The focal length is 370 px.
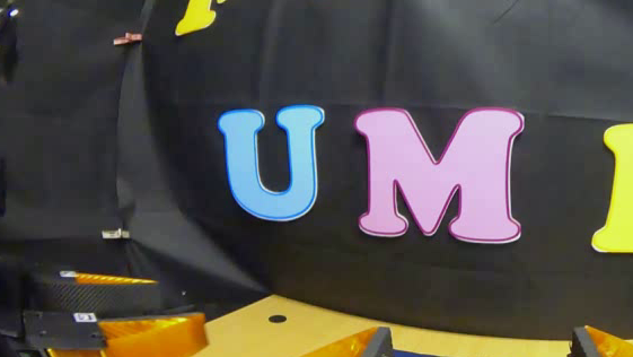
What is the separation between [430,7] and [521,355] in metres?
0.899

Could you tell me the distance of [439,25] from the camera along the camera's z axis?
67.7cm

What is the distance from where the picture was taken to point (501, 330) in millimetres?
697

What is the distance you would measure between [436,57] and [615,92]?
0.384m

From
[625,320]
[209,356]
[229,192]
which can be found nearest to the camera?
[625,320]

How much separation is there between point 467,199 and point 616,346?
62.5 centimetres

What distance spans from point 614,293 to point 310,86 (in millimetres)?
885

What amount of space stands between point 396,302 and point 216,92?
83.0 centimetres

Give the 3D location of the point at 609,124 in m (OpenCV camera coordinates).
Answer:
(0.544, -0.121, 0.512)

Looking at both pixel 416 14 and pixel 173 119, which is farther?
pixel 173 119

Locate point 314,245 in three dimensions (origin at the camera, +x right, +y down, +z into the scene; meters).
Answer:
(-0.013, 0.191, 0.925)

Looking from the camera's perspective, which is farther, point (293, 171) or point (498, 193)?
point (293, 171)

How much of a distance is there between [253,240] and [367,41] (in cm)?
67.9

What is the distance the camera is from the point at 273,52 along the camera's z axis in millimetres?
935

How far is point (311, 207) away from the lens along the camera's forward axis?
35.44 inches

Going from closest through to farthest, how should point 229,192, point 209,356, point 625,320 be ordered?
point 625,320 < point 209,356 < point 229,192

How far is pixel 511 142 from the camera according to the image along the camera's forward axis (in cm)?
61.4

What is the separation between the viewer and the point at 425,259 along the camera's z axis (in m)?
0.755

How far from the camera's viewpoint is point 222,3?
1035mm

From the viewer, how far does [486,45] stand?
0.636m

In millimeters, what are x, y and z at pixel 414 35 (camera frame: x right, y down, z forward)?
(189, -351, 710)

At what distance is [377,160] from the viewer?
76.6 centimetres

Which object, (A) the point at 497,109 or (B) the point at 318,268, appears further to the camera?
(B) the point at 318,268
